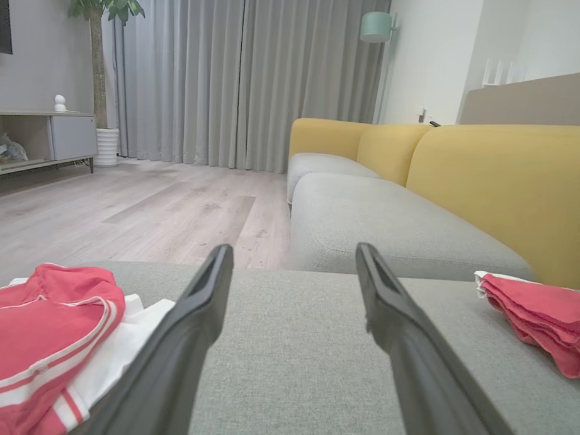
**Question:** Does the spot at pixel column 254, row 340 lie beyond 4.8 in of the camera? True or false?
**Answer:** True.

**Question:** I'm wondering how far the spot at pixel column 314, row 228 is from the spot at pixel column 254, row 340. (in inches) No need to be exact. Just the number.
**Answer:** 21

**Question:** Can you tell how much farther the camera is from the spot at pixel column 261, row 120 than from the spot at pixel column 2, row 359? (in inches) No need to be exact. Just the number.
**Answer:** 133

